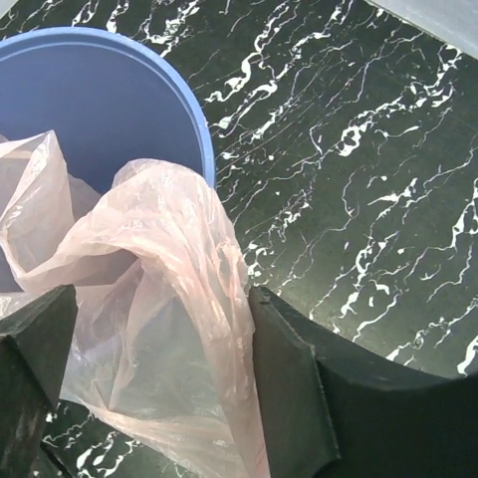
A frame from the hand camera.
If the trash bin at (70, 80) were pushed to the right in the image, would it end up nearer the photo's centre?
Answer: yes
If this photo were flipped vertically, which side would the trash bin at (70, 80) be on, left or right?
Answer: left
